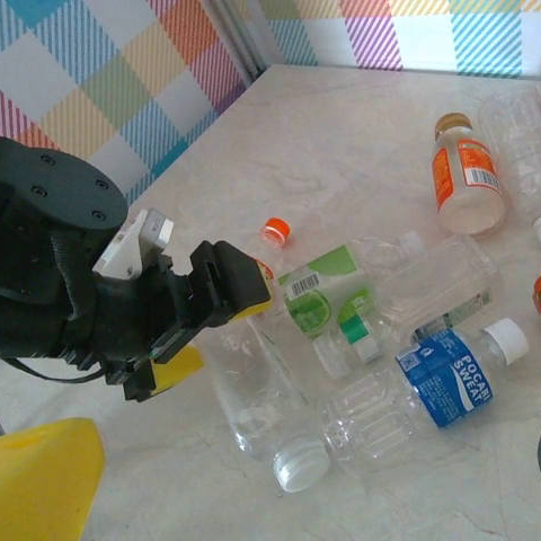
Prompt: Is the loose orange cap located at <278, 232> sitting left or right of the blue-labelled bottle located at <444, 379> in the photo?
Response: left

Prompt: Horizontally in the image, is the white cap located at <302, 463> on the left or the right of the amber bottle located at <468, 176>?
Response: left

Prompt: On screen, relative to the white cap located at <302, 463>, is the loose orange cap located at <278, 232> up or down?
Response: up

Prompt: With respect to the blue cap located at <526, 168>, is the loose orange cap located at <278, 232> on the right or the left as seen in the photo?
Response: left

